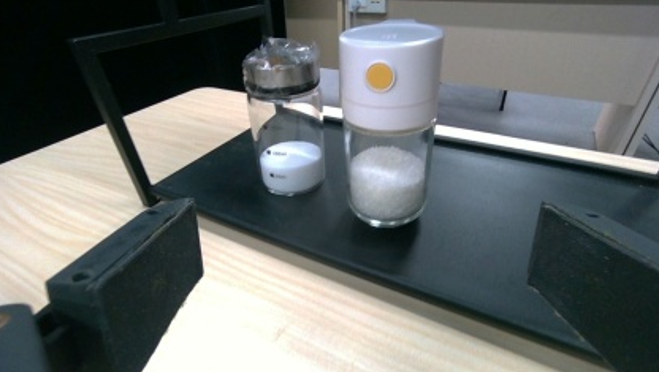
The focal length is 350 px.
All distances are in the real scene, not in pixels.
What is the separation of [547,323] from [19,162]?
51.2 centimetres

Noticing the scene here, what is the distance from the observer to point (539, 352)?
18.1cm

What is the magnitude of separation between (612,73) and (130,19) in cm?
158.8

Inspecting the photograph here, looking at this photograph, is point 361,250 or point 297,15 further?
point 297,15

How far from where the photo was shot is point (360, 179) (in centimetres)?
23.3

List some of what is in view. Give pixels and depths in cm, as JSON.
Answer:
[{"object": "foil-capped jar", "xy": [284, 116], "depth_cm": 25.1}, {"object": "white-lidded shaker", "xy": [390, 116], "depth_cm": 19.5}]

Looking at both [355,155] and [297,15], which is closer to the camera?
[355,155]

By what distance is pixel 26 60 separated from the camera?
753 millimetres

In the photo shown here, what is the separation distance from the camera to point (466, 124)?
1.916m

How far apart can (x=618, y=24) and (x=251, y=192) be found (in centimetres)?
142.7

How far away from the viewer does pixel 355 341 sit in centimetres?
19.1

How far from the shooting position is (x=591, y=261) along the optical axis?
2.95 inches

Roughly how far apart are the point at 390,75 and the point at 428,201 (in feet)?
0.424

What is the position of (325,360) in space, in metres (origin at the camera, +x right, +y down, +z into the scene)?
(-0.002, 0.093, 0.182)

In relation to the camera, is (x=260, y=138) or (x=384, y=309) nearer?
(x=384, y=309)

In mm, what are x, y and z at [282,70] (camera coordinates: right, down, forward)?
(-32, -79, 234)

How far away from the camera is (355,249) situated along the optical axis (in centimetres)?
23.7

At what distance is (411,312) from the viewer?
205 mm
